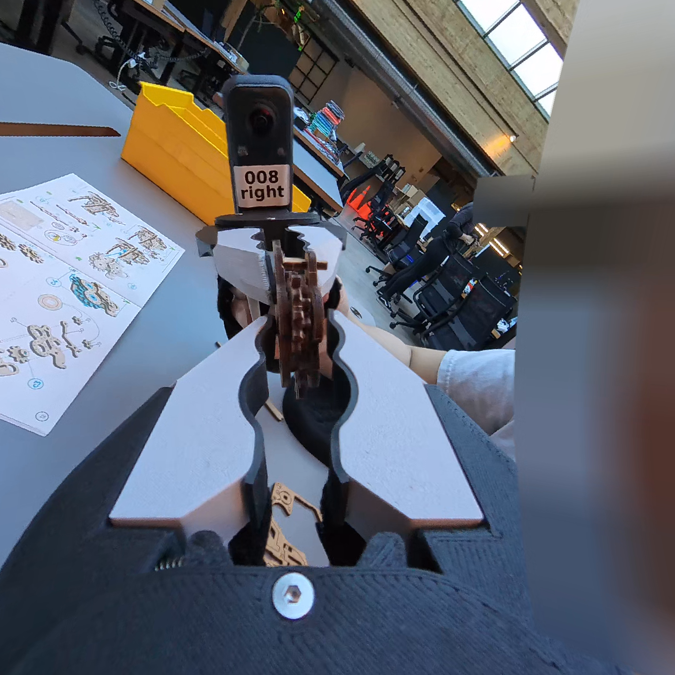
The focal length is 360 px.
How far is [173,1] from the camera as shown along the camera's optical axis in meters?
4.603

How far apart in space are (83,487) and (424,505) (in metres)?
0.066

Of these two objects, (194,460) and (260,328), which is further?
(260,328)

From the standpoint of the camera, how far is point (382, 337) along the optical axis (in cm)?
48.8

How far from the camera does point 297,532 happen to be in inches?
10.71

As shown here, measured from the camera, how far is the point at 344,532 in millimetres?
283

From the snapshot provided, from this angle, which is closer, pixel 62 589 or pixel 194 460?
pixel 62 589

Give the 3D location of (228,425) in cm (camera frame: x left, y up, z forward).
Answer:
(2.6, -2.1, 8.0)

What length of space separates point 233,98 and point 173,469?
0.764 feet

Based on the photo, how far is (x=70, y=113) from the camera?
47.8 centimetres

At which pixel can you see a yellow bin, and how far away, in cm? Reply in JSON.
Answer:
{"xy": [174, 154], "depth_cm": 48.5}

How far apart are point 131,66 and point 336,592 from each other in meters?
4.419

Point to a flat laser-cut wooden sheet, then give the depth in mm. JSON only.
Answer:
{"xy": [282, 552], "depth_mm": 246}

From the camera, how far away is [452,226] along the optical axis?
390.3 cm

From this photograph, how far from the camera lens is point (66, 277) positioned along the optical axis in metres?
0.270

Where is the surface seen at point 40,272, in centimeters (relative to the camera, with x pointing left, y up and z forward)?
(23.1, 5.0, 25.6)

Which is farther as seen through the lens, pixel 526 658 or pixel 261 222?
pixel 261 222

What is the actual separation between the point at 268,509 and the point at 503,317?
262.9 centimetres

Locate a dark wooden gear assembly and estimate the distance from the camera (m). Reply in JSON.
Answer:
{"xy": [299, 319], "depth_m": 0.117}

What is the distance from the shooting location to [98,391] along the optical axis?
22.9cm

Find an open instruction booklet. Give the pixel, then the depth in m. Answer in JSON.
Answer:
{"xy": [18, 292], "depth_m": 0.232}
